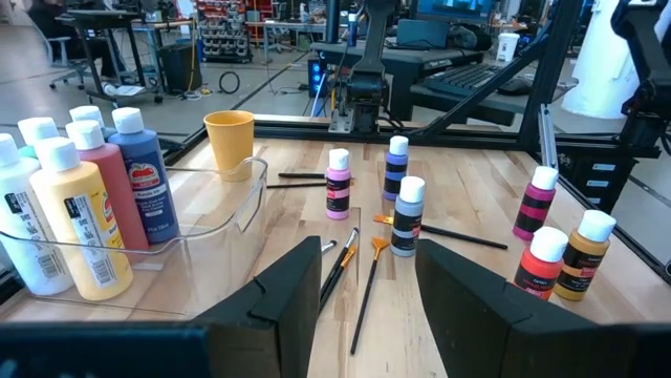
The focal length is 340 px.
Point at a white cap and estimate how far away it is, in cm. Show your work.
Location: (550, 239)
Opposite edges: (542, 260), (555, 228)
Span in pixels = √((555 - 542)² + (260 - 228)²) = 35 px
Actual span ≈ 3.1 cm
Distance from the camera = focal length × actual span / span in pixels = 340 × 3.1 / 35 = 30.1 cm
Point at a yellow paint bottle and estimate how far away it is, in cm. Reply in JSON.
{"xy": [68, 187], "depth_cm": 28.4}
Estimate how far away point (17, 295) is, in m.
0.345
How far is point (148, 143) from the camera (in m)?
0.368
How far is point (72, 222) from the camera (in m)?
0.296
